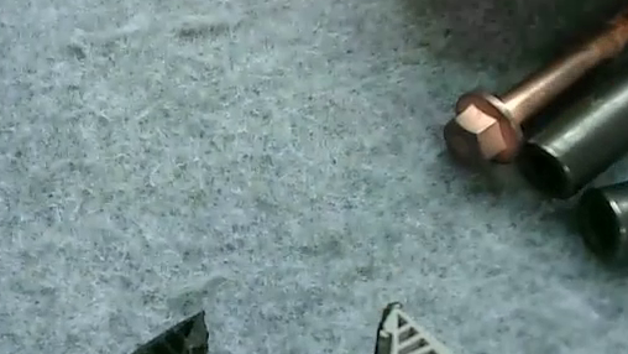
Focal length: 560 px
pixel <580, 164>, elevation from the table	1.5 cm
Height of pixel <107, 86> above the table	0.0 cm
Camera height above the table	15.0 cm
